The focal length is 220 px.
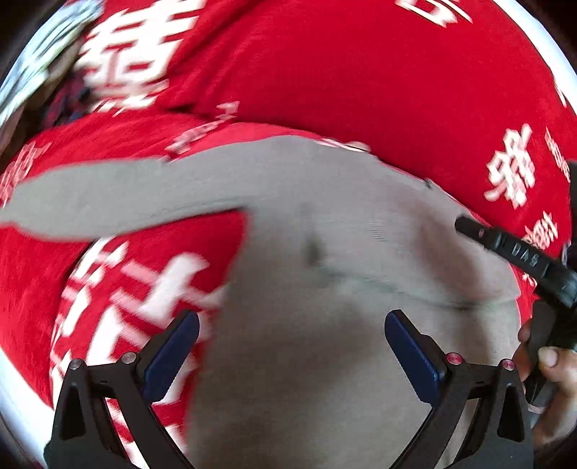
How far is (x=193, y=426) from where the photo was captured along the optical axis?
89 mm

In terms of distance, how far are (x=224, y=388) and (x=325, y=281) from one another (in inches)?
3.89

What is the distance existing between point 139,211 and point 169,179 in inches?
2.04

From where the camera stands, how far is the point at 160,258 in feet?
0.479

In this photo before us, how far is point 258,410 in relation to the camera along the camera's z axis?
103 mm

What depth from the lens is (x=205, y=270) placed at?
0.148 m

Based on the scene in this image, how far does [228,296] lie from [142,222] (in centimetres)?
10.6

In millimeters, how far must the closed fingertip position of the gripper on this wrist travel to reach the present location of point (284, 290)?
17

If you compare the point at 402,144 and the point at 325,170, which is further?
the point at 402,144

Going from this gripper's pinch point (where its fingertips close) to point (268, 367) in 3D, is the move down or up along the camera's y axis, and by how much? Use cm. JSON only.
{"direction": "down", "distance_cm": 3.7}

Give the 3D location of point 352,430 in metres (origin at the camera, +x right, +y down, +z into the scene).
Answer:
(0.040, 0.118, 0.103)

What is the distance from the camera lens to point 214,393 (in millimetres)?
104

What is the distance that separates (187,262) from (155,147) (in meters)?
0.208

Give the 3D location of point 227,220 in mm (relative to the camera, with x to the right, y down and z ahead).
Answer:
(-53, -22, 179)

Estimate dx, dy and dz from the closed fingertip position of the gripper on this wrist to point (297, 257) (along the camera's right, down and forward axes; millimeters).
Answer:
(5, -27, 31)

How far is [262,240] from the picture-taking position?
0.535 feet

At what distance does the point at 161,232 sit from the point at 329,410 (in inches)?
7.11

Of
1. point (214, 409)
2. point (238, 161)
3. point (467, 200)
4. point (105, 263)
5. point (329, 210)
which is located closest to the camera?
point (214, 409)

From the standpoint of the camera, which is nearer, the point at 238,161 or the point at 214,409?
the point at 214,409

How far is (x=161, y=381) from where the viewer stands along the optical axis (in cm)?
6.2

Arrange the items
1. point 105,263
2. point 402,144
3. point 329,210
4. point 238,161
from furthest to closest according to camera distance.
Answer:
point 402,144
point 238,161
point 329,210
point 105,263

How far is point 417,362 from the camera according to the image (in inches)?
2.76

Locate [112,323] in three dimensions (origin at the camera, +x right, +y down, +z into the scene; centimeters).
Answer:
(-12.3, 5.3, 11.0)

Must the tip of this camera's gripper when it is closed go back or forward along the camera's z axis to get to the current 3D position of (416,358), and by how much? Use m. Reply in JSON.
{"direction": "back", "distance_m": 0.060}

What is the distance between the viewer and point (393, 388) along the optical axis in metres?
0.121

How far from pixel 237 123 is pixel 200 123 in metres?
0.068

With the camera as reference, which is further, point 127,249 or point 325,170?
point 325,170
